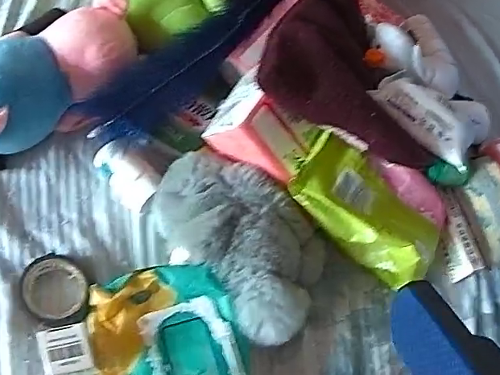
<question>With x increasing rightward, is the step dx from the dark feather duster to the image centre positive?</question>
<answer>Yes.</answer>
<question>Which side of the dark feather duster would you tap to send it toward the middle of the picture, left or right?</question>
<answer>Left.</answer>
